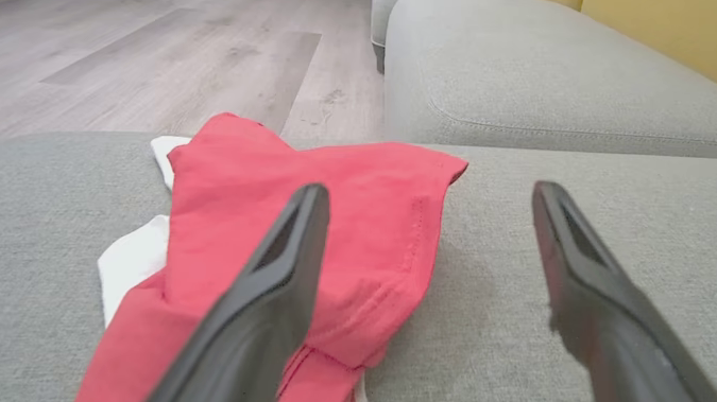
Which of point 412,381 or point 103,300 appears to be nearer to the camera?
point 412,381

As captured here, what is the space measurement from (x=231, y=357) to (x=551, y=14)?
52.43 inches

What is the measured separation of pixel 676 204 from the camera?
1.158 ft

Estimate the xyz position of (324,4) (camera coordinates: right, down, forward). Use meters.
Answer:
(-0.189, -1.121, 2.923)

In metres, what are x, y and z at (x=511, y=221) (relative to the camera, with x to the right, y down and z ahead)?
(0.099, 0.013, 0.326)

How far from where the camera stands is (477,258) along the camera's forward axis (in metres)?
0.29

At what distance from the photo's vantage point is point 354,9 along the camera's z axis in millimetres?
2880

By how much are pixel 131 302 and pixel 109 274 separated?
0.221ft

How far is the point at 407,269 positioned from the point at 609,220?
17.7cm

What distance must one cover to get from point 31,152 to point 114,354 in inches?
11.68

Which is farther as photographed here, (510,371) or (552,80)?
(552,80)

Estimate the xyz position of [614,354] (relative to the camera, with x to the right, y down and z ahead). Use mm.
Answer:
(34, 21, 67)

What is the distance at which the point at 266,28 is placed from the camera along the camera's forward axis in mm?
2358

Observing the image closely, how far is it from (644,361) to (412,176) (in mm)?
198

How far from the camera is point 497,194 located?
0.36m

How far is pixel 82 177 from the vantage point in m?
0.38

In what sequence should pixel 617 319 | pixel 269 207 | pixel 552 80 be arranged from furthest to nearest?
1. pixel 552 80
2. pixel 269 207
3. pixel 617 319

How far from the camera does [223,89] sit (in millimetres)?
1623

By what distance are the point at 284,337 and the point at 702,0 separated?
118.3 centimetres

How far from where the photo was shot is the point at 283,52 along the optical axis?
6.669 feet

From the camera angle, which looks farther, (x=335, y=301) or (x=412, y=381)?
(x=412, y=381)

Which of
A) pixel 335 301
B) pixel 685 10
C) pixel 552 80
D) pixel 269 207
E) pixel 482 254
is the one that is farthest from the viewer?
pixel 685 10

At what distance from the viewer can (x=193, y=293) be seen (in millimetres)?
215
